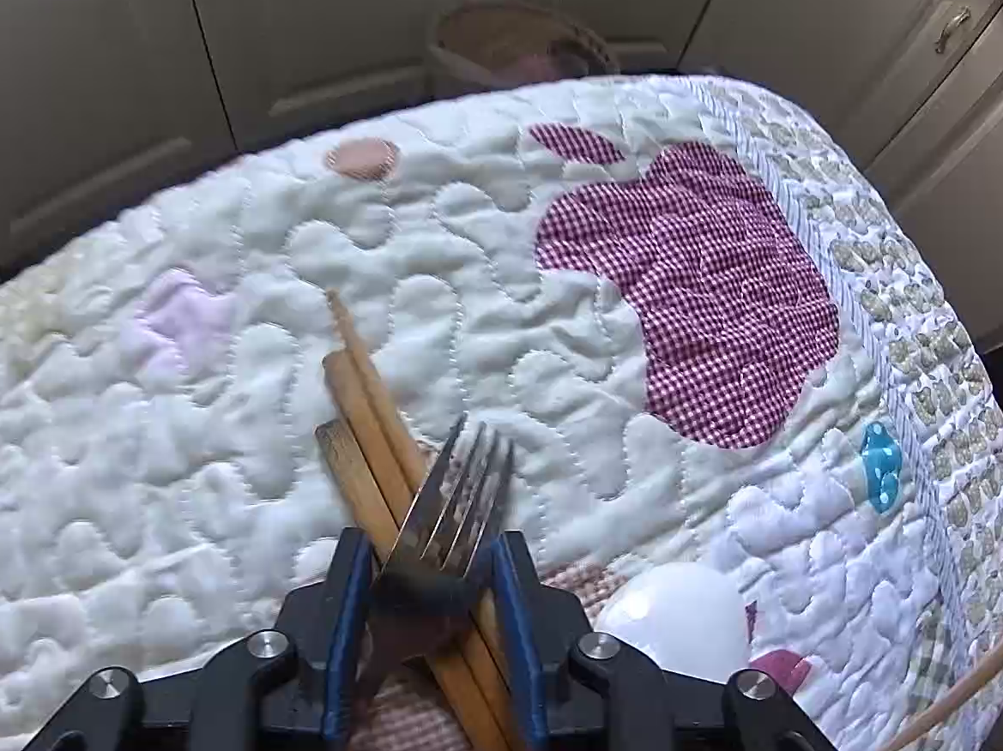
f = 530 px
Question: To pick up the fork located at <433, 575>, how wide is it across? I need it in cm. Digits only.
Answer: 2.3

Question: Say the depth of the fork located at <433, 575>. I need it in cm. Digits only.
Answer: 11.6

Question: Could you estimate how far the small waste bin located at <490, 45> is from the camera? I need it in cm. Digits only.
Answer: 64.5

